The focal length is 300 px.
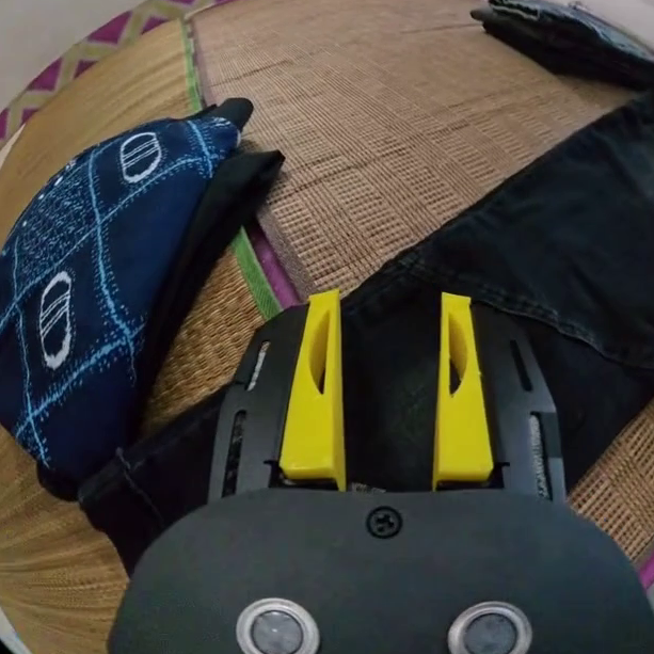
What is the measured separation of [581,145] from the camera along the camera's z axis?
0.257m

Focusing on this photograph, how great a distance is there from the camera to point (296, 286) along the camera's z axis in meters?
0.270

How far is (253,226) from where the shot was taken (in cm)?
30.3

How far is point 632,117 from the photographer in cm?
25.6

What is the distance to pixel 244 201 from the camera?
0.983 ft

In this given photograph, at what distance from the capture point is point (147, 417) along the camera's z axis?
23.9cm
